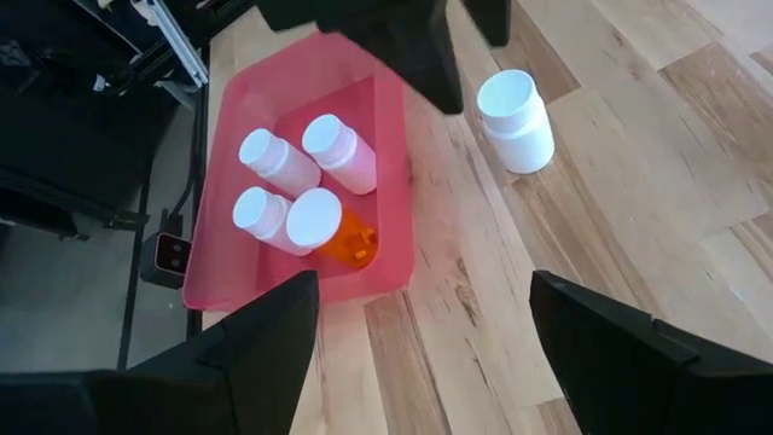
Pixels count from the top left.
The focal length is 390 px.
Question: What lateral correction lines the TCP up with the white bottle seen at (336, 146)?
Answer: Left 54 mm.

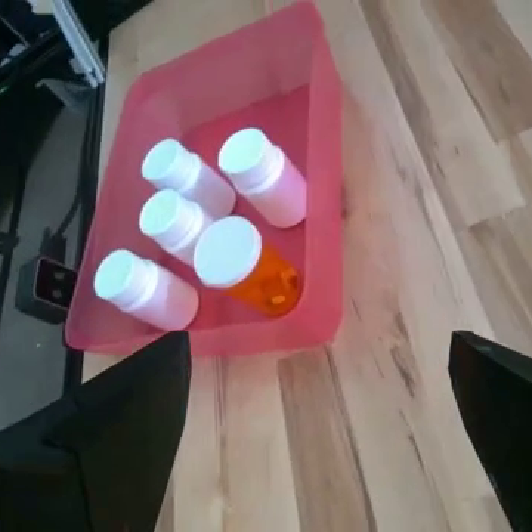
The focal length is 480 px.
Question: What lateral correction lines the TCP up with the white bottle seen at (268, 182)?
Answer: Left 20 mm.

